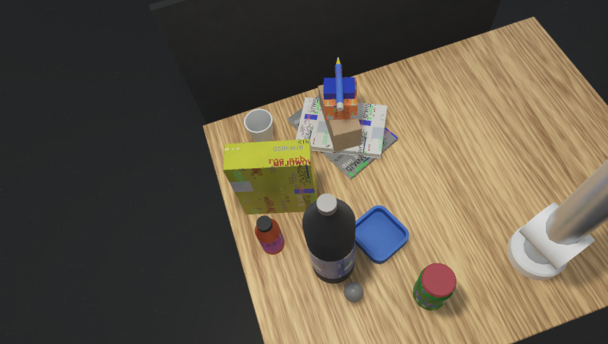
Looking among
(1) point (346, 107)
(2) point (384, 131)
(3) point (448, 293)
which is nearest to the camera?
(3) point (448, 293)

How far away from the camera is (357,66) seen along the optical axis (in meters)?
1.394

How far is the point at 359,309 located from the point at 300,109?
49.5 centimetres

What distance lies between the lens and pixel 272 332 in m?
0.904

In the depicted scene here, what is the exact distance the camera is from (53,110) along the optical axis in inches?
86.03

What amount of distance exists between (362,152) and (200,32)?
1.571 ft

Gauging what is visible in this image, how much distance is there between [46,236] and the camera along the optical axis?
1.879 m

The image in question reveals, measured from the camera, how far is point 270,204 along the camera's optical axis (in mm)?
978

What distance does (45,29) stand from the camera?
8.026 ft

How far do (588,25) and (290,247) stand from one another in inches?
77.52

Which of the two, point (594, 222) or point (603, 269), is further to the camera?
point (603, 269)

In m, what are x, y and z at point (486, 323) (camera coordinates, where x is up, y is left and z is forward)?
(-0.289, -0.350, 0.877)

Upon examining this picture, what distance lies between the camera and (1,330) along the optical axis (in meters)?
1.715

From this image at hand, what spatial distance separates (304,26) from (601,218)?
31.57 inches

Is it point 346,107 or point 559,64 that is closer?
point 346,107

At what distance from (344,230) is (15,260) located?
5.497ft

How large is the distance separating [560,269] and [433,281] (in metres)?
0.273

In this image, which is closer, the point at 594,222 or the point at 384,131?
the point at 594,222

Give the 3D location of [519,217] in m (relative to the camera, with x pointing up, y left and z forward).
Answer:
(-0.097, -0.455, 0.967)

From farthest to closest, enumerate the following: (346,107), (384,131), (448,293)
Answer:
(384,131), (346,107), (448,293)

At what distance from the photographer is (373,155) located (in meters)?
1.044

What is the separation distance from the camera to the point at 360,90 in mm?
1157

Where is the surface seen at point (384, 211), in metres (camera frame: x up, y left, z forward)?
(-0.085, -0.172, 0.983)
